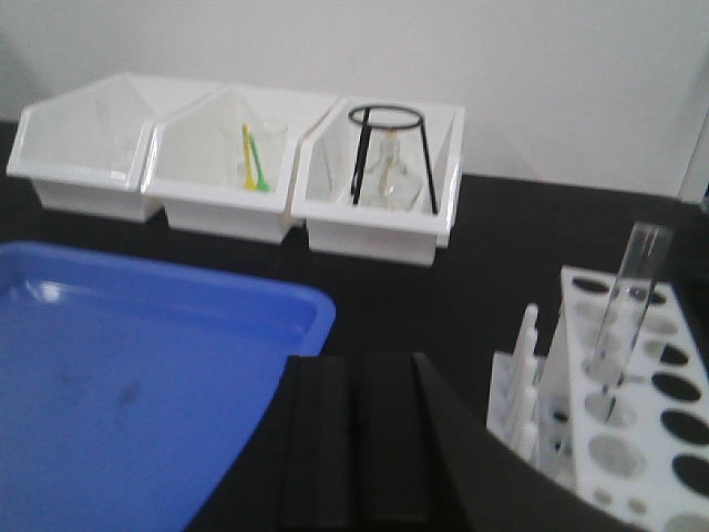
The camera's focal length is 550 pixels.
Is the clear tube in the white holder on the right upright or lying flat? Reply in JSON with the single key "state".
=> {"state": "upright"}
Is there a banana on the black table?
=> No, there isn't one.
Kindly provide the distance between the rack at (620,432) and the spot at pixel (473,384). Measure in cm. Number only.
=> 16.1
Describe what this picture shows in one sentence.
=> A black tabletop holds a blue tray, a white rack with a clear tube in it, and a row of white bins at the back, one containing a black ring stand and a glass flask, with a dark gripper in the foreground.
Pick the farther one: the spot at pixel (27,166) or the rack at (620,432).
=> spot at pixel (27,166)
